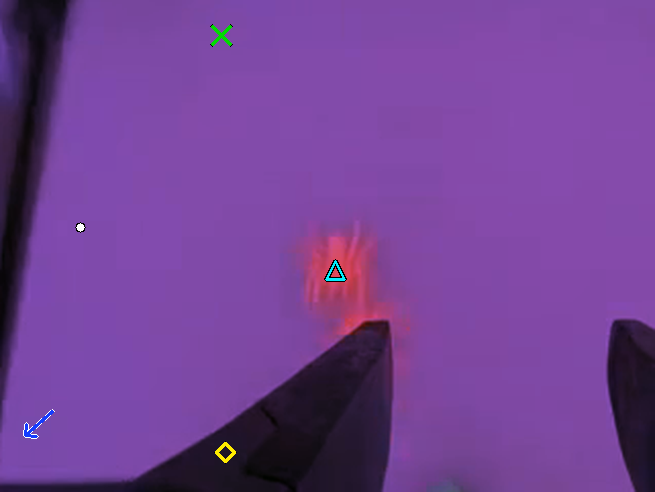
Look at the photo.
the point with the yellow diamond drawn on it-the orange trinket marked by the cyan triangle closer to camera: point with the yellow diamond drawn on it
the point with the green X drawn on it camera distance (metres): 0.273
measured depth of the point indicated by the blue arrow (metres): 0.249
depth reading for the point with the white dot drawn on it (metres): 0.264
